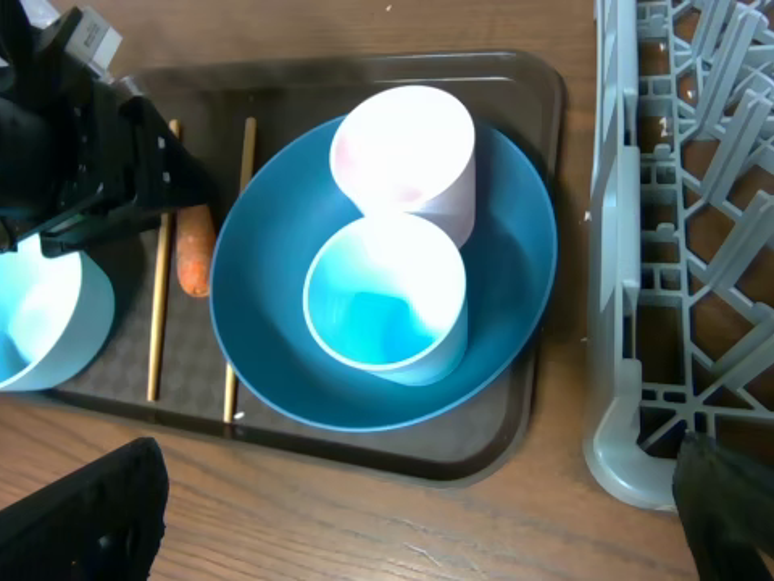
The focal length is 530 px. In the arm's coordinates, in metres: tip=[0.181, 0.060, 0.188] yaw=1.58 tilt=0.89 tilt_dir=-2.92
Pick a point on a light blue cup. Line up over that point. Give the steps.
Light blue cup: at (28, 307)
Going straight down, the gripper lands at: (504, 514)
Offset right in the image ~ -0.349 m
Offset up in the image ~ 0.142 m
Image right, in the arm's axes = (cos(yaw), sin(yaw)) = (cos(1.58), sin(1.58)) = (-0.009, 1.000)
Image up, in the arm's axes = (-sin(yaw), cos(yaw)) = (-1.000, -0.009)
Move = offset right * image right + offset up * image up = -0.349 * (-0.009, 1.000) + 0.142 * (-1.000, -0.009) = (-0.139, -0.350) m
New position = tip + move = (0.181, 0.060) + (-0.139, -0.350) = (0.042, -0.290) m
Distance to move = sqrt((-0.139)**2 + (-0.350)**2) = 0.377 m
Already lined up (within 0.02 m)? 0.377 >= 0.02, so no
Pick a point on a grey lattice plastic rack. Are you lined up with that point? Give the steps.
Grey lattice plastic rack: at (732, 158)
Going straight down, the gripper lands at: (504, 514)
Offset right in the image ~ 0.130 m
Offset up in the image ~ 0.163 m
Image right, in the arm's axes = (cos(yaw), sin(yaw)) = (cos(1.58), sin(1.58)) = (-0.009, 1.000)
Image up, in the arm's axes = (-sin(yaw), cos(yaw)) = (-1.000, -0.009)
Move = offset right * image right + offset up * image up = 0.130 * (-0.009, 1.000) + 0.163 * (-1.000, -0.009) = (-0.164, 0.129) m
New position = tip + move = (0.181, 0.060) + (-0.164, 0.129) = (0.017, 0.189) m
Distance to move = sqrt((-0.164)**2 + 0.129**2) = 0.209 m
Lined up (within 0.02 m)? 0.209 >= 0.02, so no
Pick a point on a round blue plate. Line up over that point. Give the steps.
Round blue plate: at (292, 208)
Going straight down, the gripper lands at: (504, 514)
Offset right in the image ~ -0.123 m
Offset up in the image ~ 0.184 m
Image right, in the arm's axes = (cos(yaw), sin(yaw)) = (cos(1.58), sin(1.58)) = (-0.009, 1.000)
Image up, in the arm's axes = (-sin(yaw), cos(yaw)) = (-1.000, -0.009)
Move = offset right * image right + offset up * image up = -0.123 * (-0.009, 1.000) + 0.184 * (-1.000, -0.009) = (-0.183, -0.125) m
New position = tip + move = (0.181, 0.060) + (-0.183, -0.125) = (-0.002, -0.065) m
Distance to move = sqrt((-0.183)**2 + (-0.125)**2) = 0.222 m
Already lined up (within 0.02 m)? 0.222 >= 0.02, so no
